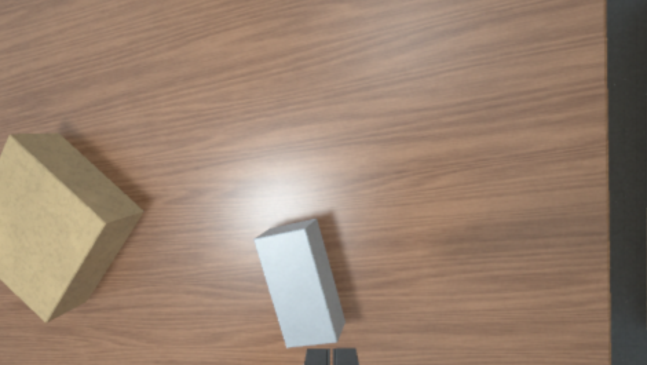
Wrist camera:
Q1. need distance the box seen at (50, 223) to the block seen at (300, 284)
A1. Roughly 7.1 inches

Q2. Checking: how far is pixel (449, 354) from pixel (456, 294)?
A2. Roughly 1.7 inches

Q3. What is the depth value of the block seen at (300, 284)?
A3. Roughly 8.7 inches

Q4. Let me check the distance from pixel (33, 18) to pixel (393, 241).
A4. Roughly 11.7 inches

Q5. Would the box seen at (50, 223) be more than 20 inches from the camera in this shot? Answer yes or no.
A5. No

Q6. Please determine how far apart pixel (406, 185) and pixel (32, 72) are.
A6. Roughly 11.3 inches

Q7. Guess how far pixel (449, 354) is from the lens.
A7. Roughly 9.0 inches

